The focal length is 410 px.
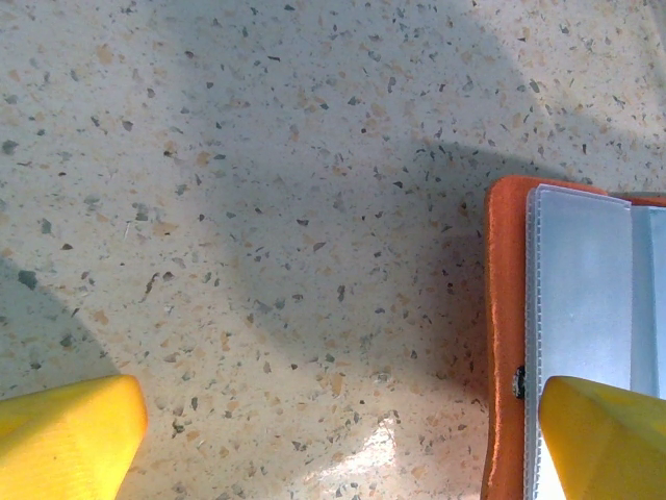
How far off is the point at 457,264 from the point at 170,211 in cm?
8.3

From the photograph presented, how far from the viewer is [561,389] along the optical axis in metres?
0.086

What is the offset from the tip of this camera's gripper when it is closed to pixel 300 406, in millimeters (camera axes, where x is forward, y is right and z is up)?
(14, -10, -7)

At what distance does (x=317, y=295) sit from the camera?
10.9cm

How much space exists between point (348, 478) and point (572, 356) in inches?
2.67

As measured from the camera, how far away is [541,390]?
9.6cm

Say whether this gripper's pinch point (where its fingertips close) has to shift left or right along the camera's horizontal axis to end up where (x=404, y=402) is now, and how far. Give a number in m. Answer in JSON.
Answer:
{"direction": "right", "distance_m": 0.019}

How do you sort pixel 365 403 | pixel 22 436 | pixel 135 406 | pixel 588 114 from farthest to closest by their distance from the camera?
pixel 588 114, pixel 365 403, pixel 135 406, pixel 22 436

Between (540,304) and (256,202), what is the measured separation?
0.074 metres

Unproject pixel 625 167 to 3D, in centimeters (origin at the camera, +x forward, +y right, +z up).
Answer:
(14.9, 10.9, 3.1)

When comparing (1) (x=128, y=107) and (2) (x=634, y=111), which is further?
(2) (x=634, y=111)

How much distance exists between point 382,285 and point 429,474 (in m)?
0.058

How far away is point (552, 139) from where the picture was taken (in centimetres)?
13.8

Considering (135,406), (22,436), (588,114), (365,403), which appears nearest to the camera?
(22,436)

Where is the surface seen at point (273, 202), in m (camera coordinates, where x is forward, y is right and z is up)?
(0.106, -0.016, 0.012)

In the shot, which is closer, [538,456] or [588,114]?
[538,456]

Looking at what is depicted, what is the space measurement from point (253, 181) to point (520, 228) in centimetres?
6.7

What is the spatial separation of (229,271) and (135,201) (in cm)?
2.7

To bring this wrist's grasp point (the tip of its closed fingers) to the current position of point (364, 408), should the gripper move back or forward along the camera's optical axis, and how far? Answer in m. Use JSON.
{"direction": "forward", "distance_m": 0.020}

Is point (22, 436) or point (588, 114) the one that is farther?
point (588, 114)

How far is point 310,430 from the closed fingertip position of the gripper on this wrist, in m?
0.021

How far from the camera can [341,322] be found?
0.111 meters

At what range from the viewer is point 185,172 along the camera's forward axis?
0.099 m

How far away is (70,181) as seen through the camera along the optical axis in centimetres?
9.1

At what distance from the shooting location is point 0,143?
8.7cm

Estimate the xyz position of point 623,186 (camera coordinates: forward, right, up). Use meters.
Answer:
(0.149, 0.108, 0.023)

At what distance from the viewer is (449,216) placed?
123 mm
